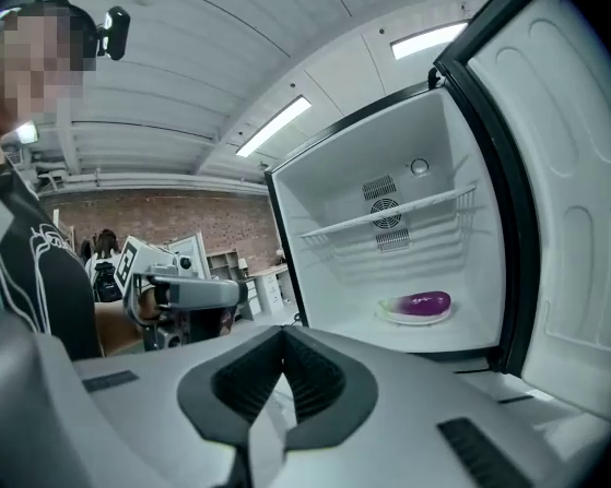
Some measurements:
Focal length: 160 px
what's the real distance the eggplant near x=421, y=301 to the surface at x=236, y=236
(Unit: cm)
approximately 341.0 centimeters
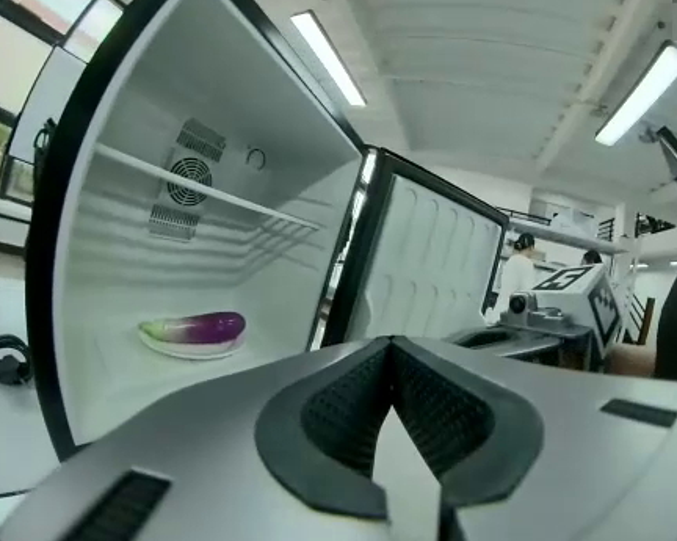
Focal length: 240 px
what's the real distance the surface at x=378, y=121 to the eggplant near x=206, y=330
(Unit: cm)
approximately 344.8 centimeters
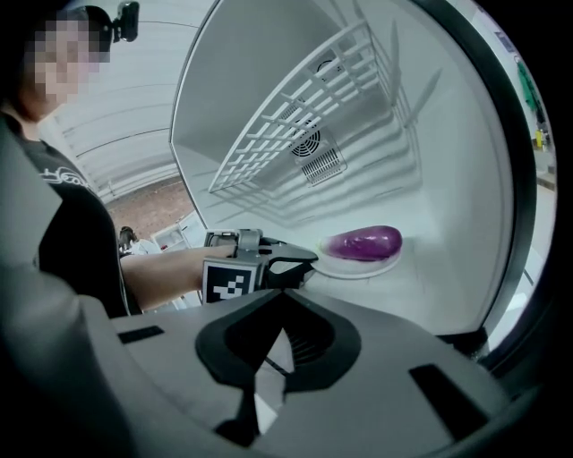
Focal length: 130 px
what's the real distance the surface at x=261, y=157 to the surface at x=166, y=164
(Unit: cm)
approximately 319.3 centimeters
